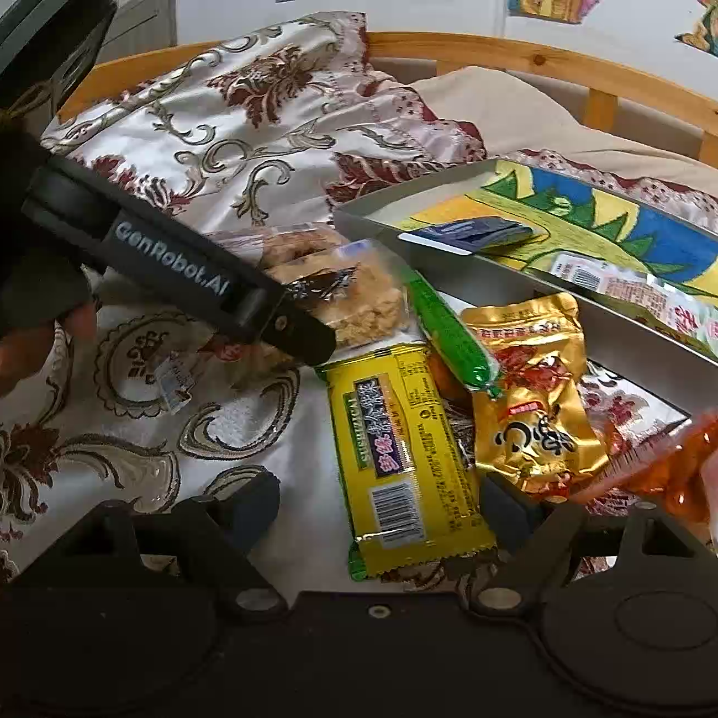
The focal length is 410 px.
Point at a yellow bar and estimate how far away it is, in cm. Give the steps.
Location: (402, 442)
Edge pixels: (340, 475), (454, 442)
Size in the image = √((454 - 340)² + (475 - 442)²) = 119 px
Actual size ≈ 5.1 cm
Depth = focal length · actual size / size in the image = 410 · 5.1 / 119 = 17.6 cm
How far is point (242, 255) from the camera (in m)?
0.240
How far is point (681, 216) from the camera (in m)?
0.351
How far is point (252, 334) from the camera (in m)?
0.125
